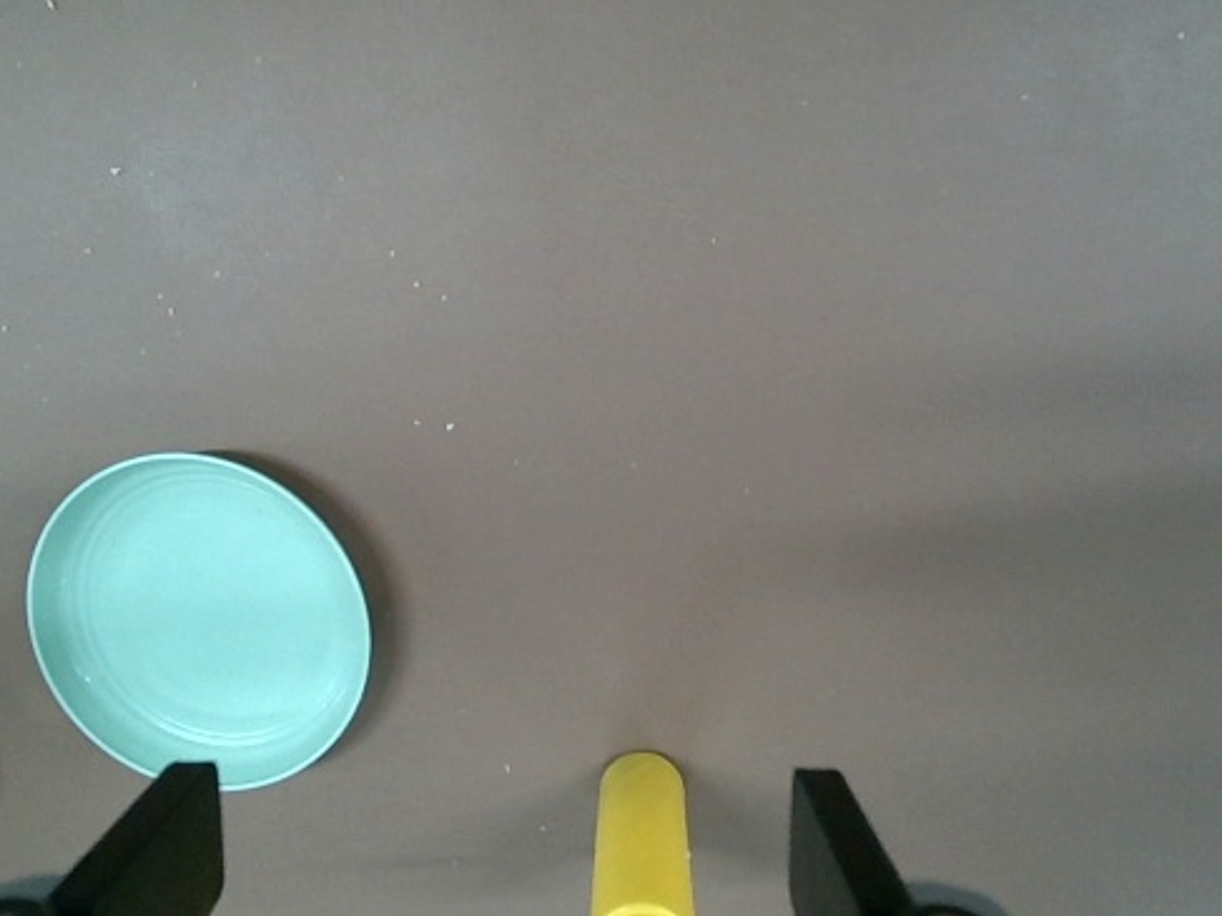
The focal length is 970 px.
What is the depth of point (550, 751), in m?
0.56
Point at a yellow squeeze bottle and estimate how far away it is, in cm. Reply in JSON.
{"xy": [643, 914], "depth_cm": 41.8}
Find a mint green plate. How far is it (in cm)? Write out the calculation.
Location: (199, 613)
Edge pixels: (29, 586), (369, 652)
Apparent span = sqrt((369 - 29)^2 + (652 - 586)^2) = 346 px
True span ≈ 19.8 cm
Depth = focal length * true span / apparent span = 970 * 19.8 / 346 = 55.5 cm
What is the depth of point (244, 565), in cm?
54.7
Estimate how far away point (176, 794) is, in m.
0.14
